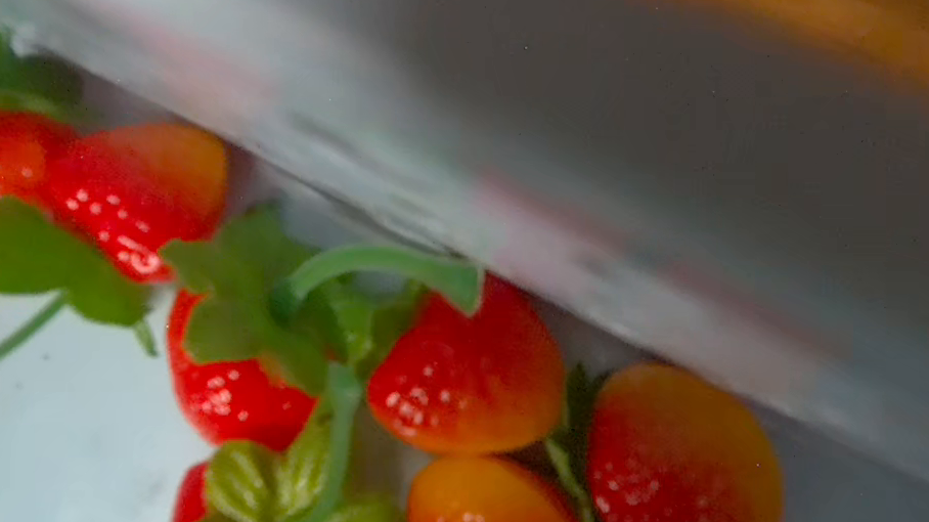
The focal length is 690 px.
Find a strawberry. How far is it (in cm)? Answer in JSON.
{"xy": [469, 377], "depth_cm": 8.7}
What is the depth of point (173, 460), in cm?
10.3
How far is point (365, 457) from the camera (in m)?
0.09
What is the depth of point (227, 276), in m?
0.09
